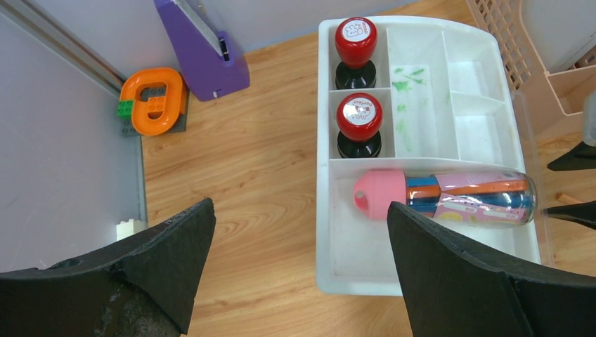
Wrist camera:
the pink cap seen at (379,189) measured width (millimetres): 43
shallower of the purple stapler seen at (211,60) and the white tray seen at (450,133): white tray
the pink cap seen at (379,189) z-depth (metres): 0.242
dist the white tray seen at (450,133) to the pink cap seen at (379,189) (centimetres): 8.9
